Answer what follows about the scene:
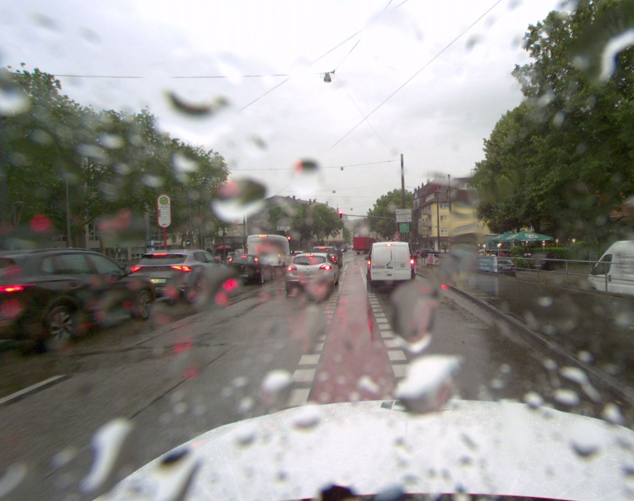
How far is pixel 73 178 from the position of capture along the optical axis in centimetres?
6163

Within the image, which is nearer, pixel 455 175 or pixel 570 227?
pixel 570 227

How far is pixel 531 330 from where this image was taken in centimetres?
632

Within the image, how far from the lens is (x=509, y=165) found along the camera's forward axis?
2254cm

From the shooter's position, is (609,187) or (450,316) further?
(609,187)

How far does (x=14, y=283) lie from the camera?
723 centimetres

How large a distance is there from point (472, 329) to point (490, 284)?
1278cm

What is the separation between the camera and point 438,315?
8.84 metres

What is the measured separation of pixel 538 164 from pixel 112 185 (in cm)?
5017

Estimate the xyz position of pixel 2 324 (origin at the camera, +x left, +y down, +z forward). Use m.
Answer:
(4.32, 1.04, 7.08)

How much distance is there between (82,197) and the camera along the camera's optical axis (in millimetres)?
63631

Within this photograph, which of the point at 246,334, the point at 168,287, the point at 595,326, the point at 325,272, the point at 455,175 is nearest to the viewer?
the point at 595,326

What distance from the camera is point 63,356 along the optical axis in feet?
23.9

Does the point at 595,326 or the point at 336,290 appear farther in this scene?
the point at 336,290

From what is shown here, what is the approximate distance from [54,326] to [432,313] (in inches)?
269

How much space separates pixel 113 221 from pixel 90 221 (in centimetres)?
656

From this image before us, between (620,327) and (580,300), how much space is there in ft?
10.4

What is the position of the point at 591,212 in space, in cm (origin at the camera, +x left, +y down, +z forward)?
(-1377, -186, 1805)

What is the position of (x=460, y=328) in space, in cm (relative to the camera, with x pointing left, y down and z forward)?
(-269, 143, 725)

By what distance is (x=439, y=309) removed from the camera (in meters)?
9.65

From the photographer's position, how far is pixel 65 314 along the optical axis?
8.01m

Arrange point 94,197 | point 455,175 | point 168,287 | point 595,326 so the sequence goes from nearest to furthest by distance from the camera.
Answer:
point 595,326
point 168,287
point 455,175
point 94,197

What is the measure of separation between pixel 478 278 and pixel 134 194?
43.6m
